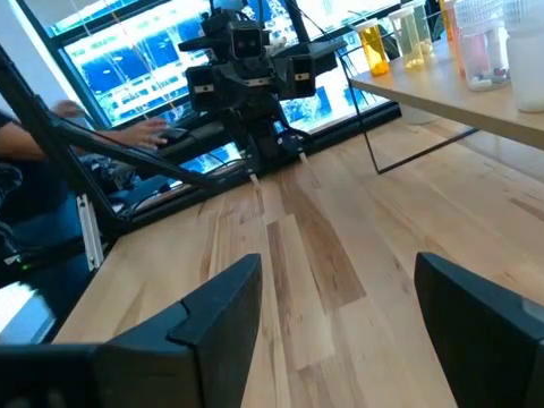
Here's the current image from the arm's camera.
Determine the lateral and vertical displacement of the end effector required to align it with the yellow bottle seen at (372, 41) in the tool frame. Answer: right 0.066 m; up 0.086 m
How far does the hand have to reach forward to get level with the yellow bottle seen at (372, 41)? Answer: roughly 0.393 m
